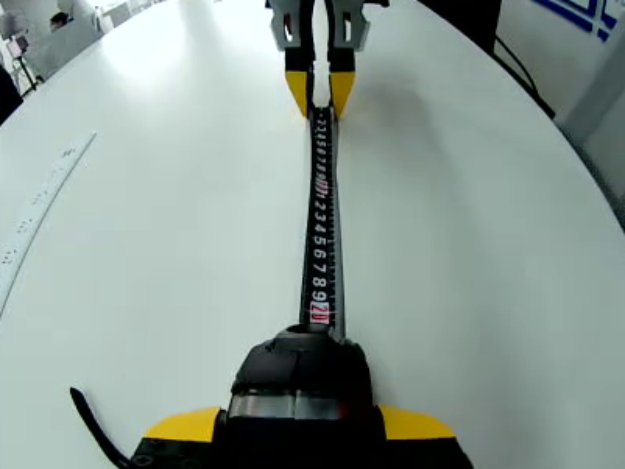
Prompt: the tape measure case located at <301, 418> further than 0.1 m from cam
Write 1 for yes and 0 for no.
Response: 0

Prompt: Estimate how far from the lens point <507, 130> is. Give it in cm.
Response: Approximately 27.7 cm.

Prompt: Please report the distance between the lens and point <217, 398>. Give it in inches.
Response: Approximately 6.0 in.

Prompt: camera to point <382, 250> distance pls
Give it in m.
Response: Approximately 0.202 m.

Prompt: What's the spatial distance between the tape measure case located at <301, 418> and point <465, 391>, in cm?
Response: Approximately 11.3 cm.

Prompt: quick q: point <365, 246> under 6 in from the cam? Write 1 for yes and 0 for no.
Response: 0

